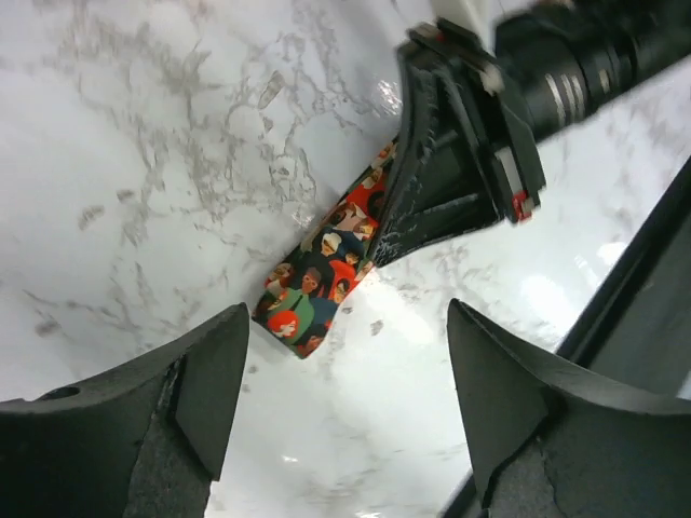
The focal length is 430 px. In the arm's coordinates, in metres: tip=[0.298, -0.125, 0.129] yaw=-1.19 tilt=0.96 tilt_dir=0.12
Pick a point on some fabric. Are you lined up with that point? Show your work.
Fabric: pixel (308, 286)
Going straight down, the gripper lands at: (292, 299)
Offset right in the image ~ 0.009 m
Offset up in the image ~ 0.007 m
Image right, in the arm's axes = (cos(yaw), sin(yaw)) = (cos(-1.19), sin(-1.19)) = (0.372, -0.928)
Image up, in the arm's axes = (-sin(yaw), cos(yaw)) = (0.928, 0.372)
Move = offset right * image right + offset up * image up = 0.009 * (0.372, -0.928) + 0.007 * (0.928, 0.372) = (0.010, -0.006) m
Goal = tip + move = (0.298, -0.125) + (0.010, -0.006) = (0.308, -0.131) m
Length of the move = sqrt(0.010**2 + (-0.006)**2) = 0.012 m
Lined up (within 0.02 m)? 0.012 < 0.02, so yes
